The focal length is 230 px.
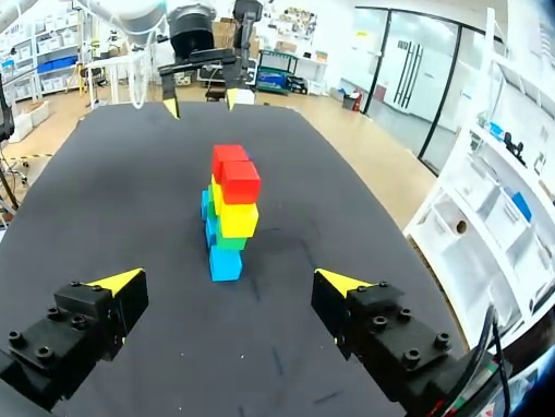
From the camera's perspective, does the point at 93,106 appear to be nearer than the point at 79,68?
Yes

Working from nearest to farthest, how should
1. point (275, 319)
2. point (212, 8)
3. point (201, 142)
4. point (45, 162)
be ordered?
point (275, 319) → point (212, 8) → point (201, 142) → point (45, 162)

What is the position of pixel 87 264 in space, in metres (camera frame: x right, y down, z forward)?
(-0.220, 0.073, 0.199)

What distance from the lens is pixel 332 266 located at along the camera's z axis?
0.301 m

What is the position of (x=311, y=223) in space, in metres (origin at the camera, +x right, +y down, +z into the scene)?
(0.053, 0.023, 0.355)

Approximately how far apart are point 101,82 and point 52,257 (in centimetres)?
399.0

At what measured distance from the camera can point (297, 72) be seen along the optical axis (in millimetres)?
4005

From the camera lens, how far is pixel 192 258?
0.847ft

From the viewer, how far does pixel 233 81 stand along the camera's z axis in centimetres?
33.5

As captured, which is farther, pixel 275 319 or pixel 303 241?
pixel 303 241

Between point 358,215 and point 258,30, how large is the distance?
439.9cm

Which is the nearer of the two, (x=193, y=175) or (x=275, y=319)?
(x=275, y=319)

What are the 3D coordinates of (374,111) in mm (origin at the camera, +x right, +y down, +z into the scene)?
(1996, -1839, 4009)

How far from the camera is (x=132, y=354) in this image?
0.154 meters

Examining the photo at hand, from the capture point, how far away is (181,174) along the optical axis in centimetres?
36.6

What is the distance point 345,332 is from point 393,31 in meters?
4.945

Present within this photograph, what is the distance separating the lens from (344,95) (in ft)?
13.277

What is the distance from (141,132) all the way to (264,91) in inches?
148.54

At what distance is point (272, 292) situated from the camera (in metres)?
0.253

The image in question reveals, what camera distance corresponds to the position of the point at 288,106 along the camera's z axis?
3.264m

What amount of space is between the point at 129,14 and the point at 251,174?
39.0 centimetres

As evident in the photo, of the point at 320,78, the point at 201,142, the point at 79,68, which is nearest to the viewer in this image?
the point at 201,142

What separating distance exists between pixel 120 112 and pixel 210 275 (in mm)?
562
